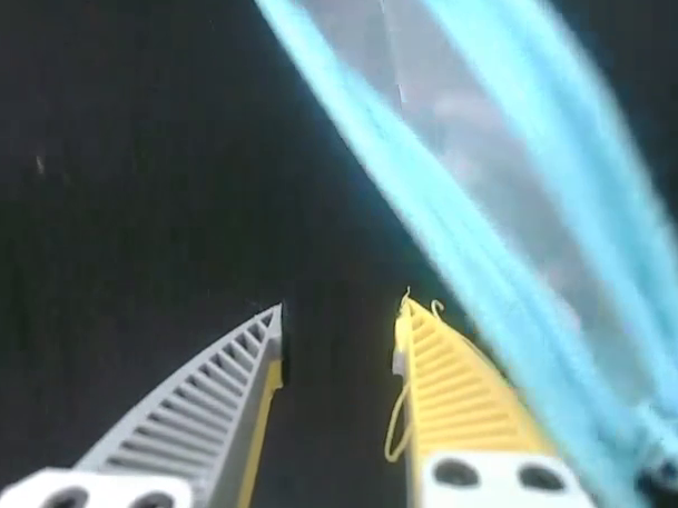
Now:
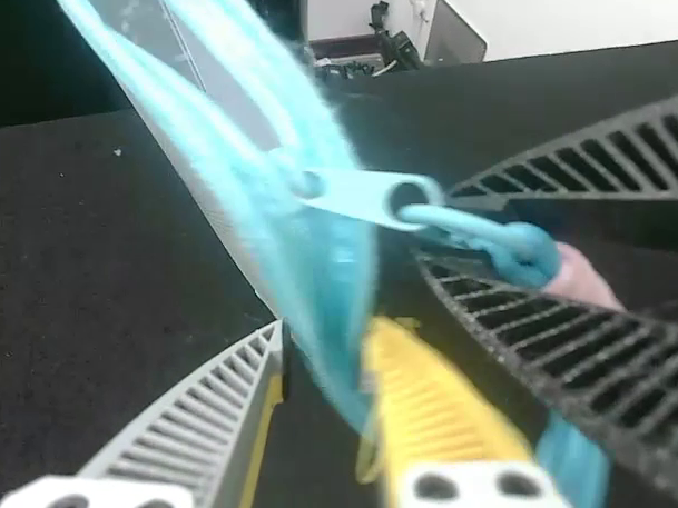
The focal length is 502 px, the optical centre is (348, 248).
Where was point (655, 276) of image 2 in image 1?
out of view
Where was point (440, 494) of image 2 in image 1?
on the gripper
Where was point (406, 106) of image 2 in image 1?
out of view
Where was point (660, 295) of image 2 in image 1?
out of view
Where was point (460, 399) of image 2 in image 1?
on the gripper
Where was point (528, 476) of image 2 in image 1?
on the gripper
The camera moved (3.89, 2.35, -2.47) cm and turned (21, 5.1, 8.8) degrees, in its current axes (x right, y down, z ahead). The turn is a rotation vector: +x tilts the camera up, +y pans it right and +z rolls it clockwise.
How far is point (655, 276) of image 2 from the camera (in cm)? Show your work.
Same point in image 1: out of view, so can't triangulate
Depth ~ 34.4 cm
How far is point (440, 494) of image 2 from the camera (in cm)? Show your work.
Same point in image 1: it moves with the camera, so can't triangulate
Depth ~ 7.6 cm
